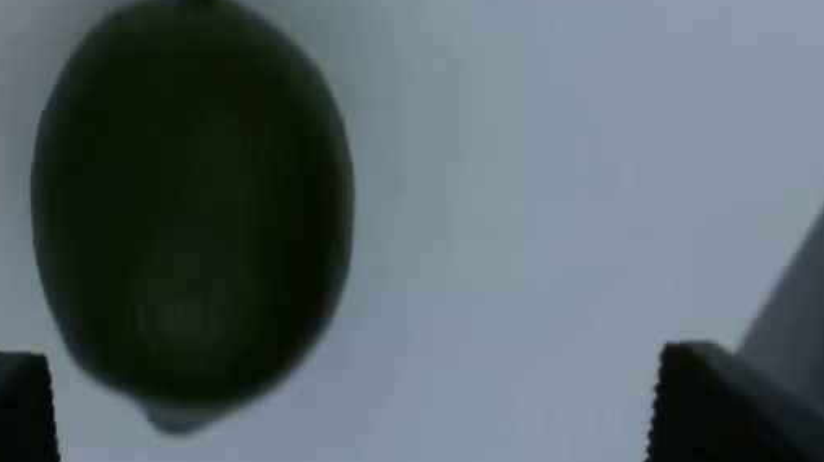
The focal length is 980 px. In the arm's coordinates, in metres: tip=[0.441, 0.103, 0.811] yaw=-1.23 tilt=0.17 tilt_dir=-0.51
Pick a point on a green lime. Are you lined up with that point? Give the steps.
Green lime: pixel (190, 209)
Where the gripper would land: (313, 258)
Error right in the picture ~ -0.020 m
Error up in the picture ~ 0.010 m
Picture right, in the arm's axes = (cos(yaw), sin(yaw)) = (cos(-1.23), sin(-1.23)) = (0.334, -0.942)
Picture up, in the arm's axes = (-sin(yaw), cos(yaw)) = (0.942, 0.334)
Move = error right * picture right + error up * picture up = -0.020 * (0.334, -0.942) + 0.010 * (0.942, 0.334) = (0.003, 0.022) m
Target = tip + move = (0.441, 0.103) + (0.003, 0.022) = (0.444, 0.125) m
Distance to move = sqrt(0.003**2 + 0.022**2) = 0.022 m
Lined up (within 0.02 m)? 0.022 >= 0.02, so no
